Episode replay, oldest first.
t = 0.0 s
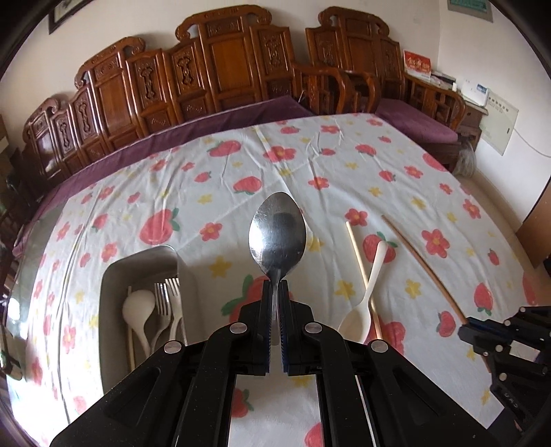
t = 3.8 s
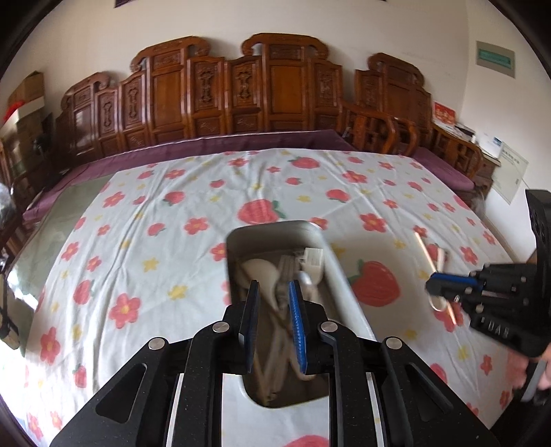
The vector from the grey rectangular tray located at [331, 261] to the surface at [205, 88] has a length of 1.192 meters.
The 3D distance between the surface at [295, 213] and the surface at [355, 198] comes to 0.144 meters.
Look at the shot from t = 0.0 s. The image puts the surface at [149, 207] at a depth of 0.352 meters.
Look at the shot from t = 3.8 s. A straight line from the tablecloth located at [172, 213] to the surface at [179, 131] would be 0.942 meters long.
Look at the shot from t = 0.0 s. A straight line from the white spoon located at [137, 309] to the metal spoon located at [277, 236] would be 0.215 meters long.
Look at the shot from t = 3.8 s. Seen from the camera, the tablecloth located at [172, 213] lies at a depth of 0.365 meters.
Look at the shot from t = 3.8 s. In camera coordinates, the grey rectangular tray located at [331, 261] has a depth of 0.235 meters.
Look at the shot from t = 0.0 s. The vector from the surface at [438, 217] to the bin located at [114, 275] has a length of 0.499 meters.
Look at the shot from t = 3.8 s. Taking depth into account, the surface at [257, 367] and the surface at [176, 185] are 0.417 meters apart.
